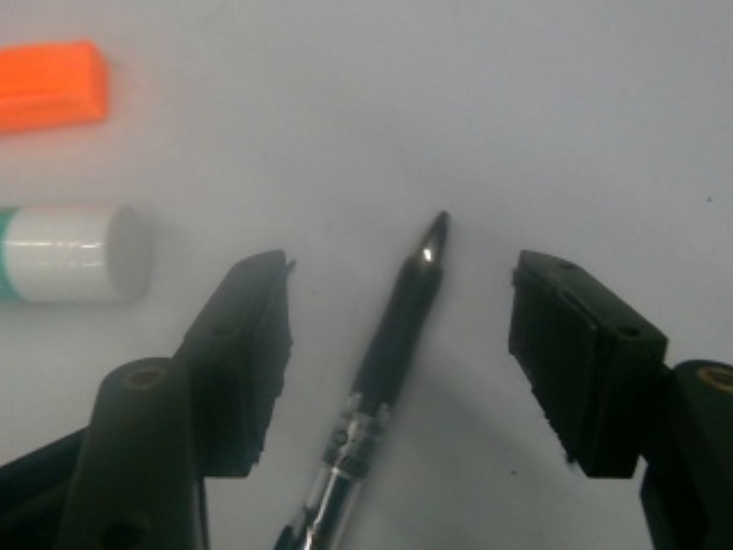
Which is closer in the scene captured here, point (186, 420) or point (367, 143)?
point (186, 420)

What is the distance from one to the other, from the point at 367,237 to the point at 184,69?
0.268 ft

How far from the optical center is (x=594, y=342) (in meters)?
0.07

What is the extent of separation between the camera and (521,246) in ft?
0.47

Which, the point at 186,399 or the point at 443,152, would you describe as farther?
the point at 443,152

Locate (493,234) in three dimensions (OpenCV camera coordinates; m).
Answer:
(0.037, -0.012, 0.144)

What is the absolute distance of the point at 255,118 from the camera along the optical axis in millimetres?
154

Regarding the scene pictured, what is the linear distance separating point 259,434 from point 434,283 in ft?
0.24

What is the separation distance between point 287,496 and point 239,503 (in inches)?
0.50

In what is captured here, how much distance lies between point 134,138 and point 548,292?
131 mm

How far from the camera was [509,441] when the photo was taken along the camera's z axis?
13.0cm

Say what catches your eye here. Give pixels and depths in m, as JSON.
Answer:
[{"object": "black pen", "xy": [397, 333], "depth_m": 0.132}]

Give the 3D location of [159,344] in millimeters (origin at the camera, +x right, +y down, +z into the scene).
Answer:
(-58, 20, 138)

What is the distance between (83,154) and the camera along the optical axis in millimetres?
152

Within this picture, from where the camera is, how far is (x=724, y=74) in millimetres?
154

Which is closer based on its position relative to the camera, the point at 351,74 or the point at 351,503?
the point at 351,503

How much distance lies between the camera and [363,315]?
0.456ft

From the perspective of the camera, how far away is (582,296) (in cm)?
8.3
